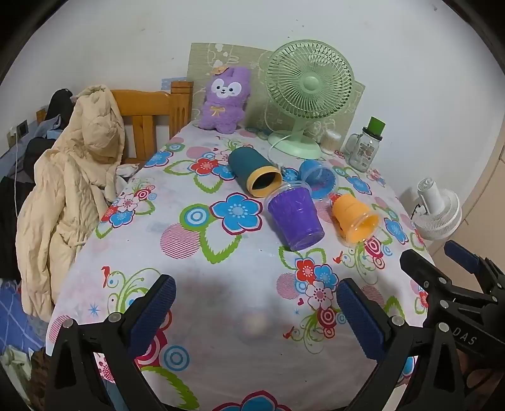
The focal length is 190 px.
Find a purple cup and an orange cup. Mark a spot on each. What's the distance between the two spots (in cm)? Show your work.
Purple cup: at (290, 206), depth ≈ 24.9 cm
Orange cup: at (358, 223), depth ≈ 27.0 cm
Offset in the image plane ≈ 11.7 cm
Depth offset = 27.0 − 24.9 = 2.1 cm
Distance = √(offset in the image plane² + depth offset²) = √(11.7² + 2.1²) = 11.9 cm
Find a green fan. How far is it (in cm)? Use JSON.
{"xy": [309, 80], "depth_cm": 33.4}
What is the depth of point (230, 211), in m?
0.309
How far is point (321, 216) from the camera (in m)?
0.348
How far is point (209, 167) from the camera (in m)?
0.393
